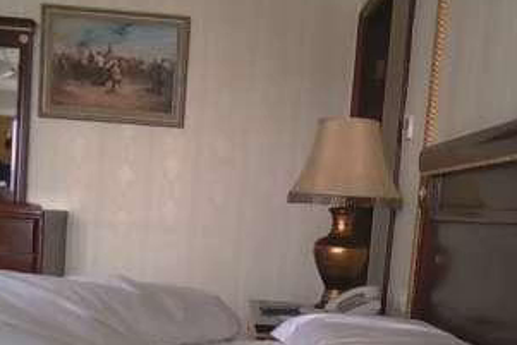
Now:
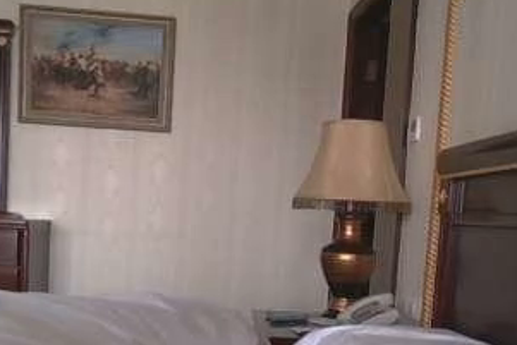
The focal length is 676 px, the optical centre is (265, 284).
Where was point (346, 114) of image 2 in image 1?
[354, 112]
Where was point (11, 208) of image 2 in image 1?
[30, 199]
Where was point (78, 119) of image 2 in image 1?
[95, 114]
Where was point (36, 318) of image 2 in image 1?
out of view
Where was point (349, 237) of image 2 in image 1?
[341, 231]
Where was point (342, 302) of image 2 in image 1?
[333, 294]
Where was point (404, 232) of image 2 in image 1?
[396, 228]
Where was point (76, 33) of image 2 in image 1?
[94, 31]
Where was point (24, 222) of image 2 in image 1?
[41, 212]
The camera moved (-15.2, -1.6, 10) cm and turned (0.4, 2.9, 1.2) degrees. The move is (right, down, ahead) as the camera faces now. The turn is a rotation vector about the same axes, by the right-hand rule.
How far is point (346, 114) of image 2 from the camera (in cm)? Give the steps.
Same point in image 1: (354, 112)
Lens distortion: small
Corrected for the turn = (354, 112) rotated by (-0.4, -2.9, -1.2) degrees = (316, 116)
Shift in x = 316 − 346 = -30 px
Pixels from centre = 316 − 265 = 51 px
Depth = (focal length × move right − pixels from centre × move ahead) ÷ shift = (676 × (-15.2) − 51 × 10) ÷ (-30) = (-10275.2 − 510) ÷ (-30) = -10785.2 ÷ (-30) = 359.5 cm
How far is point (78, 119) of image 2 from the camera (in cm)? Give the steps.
Same point in image 1: (95, 114)
Lens distortion: small
Corrected for the turn = (95, 114) rotated by (-0.4, -2.9, -1.2) degrees = (55, 121)
Shift in x = 55 − 78 = -23 px
Pixels from centre = 55 − 265 = -210 px
Depth = (focal length × move right − pixels from centre × move ahead) ÷ shift = (676 × (-15.2) − (-210) × 10) ÷ (-23) = (-10275.2 − (-2100)) ÷ (-23) = -8175.2 ÷ (-23) = 355.4 cm
